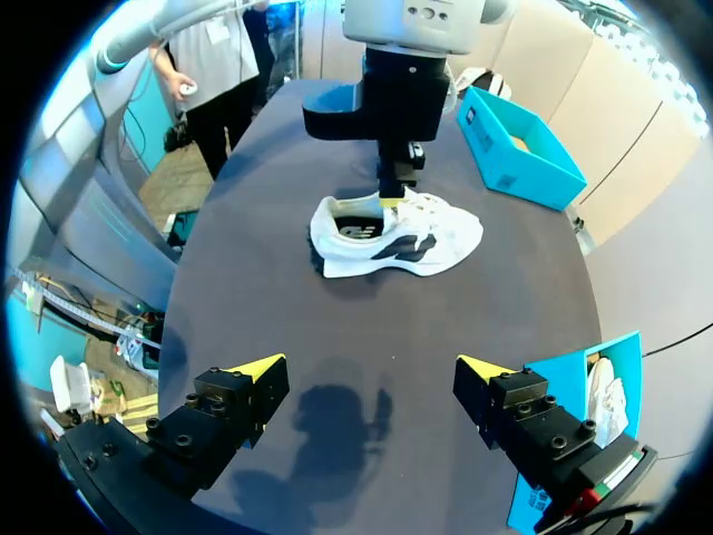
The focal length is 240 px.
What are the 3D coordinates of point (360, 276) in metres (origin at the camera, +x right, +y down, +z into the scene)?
(-0.018, 0.005, 0.369)

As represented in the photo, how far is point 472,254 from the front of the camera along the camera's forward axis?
0.41m

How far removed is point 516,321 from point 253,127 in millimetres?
804

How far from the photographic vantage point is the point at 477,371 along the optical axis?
88mm

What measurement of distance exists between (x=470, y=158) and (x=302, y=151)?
43.5 centimetres

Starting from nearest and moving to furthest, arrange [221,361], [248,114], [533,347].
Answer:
[221,361] → [533,347] → [248,114]

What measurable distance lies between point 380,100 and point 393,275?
27.3 centimetres

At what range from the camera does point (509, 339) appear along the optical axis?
35.3 cm

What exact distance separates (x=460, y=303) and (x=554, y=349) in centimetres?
24.6

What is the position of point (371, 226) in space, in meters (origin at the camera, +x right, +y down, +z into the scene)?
(-0.001, -0.073, 0.359)

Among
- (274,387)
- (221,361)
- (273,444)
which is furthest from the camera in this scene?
(221,361)

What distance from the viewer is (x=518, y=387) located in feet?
0.21

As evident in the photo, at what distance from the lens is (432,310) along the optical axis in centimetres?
36.0

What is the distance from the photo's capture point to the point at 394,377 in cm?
31.2

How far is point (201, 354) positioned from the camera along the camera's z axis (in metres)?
0.28

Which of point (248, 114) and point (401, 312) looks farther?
point (248, 114)

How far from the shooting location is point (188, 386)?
0.844 ft

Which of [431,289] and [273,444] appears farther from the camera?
[431,289]

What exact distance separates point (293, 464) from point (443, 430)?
0.23 meters

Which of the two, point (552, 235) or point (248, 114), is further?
point (248, 114)

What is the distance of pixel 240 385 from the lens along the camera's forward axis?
0.07m

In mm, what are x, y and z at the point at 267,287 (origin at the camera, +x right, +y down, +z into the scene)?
(-164, 20, 344)

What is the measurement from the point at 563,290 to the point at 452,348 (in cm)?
33.5
